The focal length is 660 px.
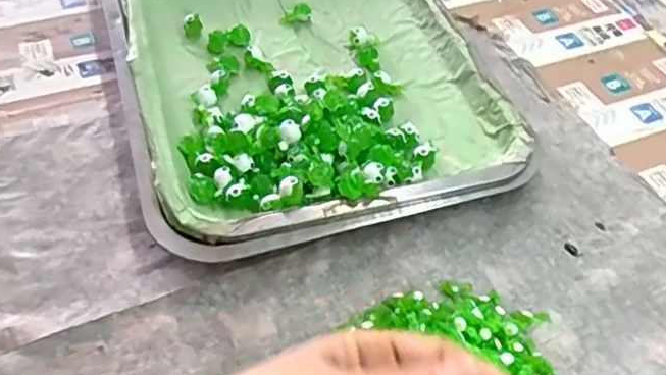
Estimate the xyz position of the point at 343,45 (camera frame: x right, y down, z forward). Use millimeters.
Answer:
(8, -114, 520)

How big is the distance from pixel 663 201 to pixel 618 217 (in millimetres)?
40

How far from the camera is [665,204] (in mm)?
443

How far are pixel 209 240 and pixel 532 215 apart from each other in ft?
0.677

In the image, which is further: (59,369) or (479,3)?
(479,3)

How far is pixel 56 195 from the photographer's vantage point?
0.418 metres

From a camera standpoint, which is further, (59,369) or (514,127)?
(514,127)

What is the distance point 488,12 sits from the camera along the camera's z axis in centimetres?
57.4

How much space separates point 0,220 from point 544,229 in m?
0.339

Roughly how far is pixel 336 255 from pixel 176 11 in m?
0.257

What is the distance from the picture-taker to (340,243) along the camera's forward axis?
40.6cm

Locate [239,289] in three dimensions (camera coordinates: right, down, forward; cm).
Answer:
(-5.5, 6.0, 38.4)

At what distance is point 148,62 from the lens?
0.464 metres

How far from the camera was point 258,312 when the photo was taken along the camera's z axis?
37.7 centimetres

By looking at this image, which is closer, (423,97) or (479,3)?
(423,97)

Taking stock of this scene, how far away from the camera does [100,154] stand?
0.439 meters

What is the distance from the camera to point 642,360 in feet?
1.196

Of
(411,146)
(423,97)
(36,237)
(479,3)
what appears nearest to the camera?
(36,237)

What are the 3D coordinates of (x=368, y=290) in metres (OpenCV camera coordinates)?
(0.021, 0.061, 0.389)

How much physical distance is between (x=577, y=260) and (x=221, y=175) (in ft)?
0.745

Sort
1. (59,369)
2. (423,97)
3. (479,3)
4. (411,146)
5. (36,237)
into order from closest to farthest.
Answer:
(59,369), (36,237), (411,146), (423,97), (479,3)

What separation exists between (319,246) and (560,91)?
243mm

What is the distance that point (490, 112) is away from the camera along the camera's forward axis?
0.459 metres
